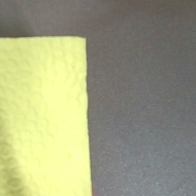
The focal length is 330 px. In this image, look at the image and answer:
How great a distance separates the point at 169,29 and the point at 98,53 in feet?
0.13

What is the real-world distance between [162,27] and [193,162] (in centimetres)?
7.3

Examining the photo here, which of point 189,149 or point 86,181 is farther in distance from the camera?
point 189,149

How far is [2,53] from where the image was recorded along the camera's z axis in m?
0.10

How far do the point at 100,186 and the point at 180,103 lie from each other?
60mm

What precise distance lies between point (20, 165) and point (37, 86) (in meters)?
0.03

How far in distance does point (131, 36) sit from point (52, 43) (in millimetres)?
80

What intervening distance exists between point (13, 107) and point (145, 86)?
0.09 meters

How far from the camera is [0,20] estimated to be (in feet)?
0.55

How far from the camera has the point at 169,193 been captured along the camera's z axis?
17.9cm

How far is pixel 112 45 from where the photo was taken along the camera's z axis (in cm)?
17.6

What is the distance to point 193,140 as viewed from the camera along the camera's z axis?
183mm

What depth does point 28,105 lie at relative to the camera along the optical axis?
0.10 metres

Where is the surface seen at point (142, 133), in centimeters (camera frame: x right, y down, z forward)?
(2.3, 1.9, 17.8)

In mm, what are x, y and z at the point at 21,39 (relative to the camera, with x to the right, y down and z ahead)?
(-24, -18, 104)

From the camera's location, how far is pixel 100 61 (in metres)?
0.17

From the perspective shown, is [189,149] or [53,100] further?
[189,149]

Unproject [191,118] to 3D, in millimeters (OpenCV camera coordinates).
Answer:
(49, 11, 183)

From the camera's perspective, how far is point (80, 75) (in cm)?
10.8

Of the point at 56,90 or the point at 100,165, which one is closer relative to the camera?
the point at 56,90

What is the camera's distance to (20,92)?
0.336 feet
